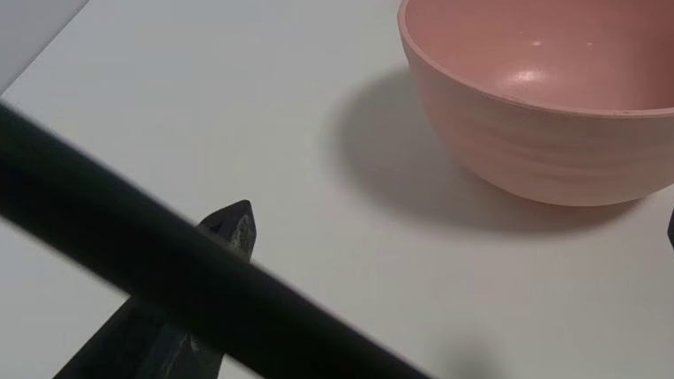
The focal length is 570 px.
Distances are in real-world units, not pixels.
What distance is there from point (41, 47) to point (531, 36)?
326 mm

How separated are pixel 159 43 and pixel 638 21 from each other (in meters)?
0.302

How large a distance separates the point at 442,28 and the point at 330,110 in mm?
84

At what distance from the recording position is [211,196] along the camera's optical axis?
0.920 ft

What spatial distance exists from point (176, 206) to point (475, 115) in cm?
15.0

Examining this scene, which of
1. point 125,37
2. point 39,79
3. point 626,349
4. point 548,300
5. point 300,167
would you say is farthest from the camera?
point 125,37

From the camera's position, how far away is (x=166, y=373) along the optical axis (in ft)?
0.257

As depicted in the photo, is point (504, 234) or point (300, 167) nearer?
point (504, 234)

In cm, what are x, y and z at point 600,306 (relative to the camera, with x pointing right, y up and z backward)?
(10.0, -4.4, -20.3)

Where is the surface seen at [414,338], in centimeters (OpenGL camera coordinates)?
(2.9, -5.5, -20.5)

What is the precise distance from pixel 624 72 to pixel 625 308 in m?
0.135

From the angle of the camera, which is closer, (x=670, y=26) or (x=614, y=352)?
(x=614, y=352)

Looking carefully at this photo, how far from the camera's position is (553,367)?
0.186 metres

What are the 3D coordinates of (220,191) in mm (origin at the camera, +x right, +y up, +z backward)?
(-54, -2, -283)

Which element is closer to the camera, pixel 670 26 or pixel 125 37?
pixel 670 26

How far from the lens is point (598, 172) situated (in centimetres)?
19.4

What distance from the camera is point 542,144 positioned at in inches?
7.55

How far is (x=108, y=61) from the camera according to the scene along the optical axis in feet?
1.311

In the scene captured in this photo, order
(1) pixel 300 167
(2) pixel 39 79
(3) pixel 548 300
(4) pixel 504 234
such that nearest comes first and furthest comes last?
(3) pixel 548 300 → (4) pixel 504 234 → (1) pixel 300 167 → (2) pixel 39 79

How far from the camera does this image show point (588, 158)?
18.9 centimetres

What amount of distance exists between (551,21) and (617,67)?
42 millimetres

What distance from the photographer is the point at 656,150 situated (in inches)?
7.22

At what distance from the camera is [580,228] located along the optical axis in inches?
9.20
